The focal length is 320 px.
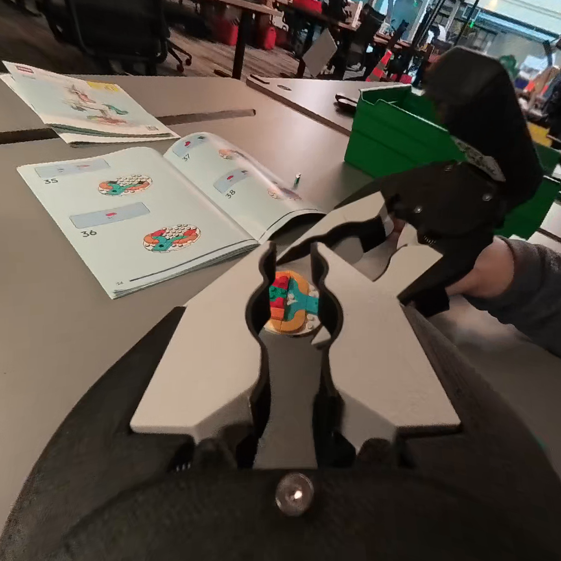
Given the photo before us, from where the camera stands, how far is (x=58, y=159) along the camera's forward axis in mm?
305

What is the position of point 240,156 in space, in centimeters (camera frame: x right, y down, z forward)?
(-4.3, -13.9, 35.8)

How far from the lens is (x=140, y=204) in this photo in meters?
0.280

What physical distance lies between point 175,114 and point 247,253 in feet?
1.000

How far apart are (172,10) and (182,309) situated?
3.695m

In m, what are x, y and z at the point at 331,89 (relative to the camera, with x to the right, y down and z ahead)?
(0.145, -0.532, 0.870)

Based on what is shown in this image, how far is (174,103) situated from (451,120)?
1.476ft

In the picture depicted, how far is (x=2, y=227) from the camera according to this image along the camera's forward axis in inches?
9.01

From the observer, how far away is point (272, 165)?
1.376ft

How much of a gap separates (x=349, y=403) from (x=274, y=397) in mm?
126

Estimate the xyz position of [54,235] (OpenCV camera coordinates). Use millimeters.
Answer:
(-159, -32, 235)

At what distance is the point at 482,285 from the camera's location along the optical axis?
0.246 metres

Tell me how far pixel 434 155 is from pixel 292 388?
375mm

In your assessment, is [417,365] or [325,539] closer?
[325,539]

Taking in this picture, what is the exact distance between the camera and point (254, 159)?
0.413m

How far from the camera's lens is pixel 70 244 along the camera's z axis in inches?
9.18

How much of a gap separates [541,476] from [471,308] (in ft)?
0.932

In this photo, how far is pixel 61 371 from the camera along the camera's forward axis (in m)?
0.169

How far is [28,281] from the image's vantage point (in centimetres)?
20.3
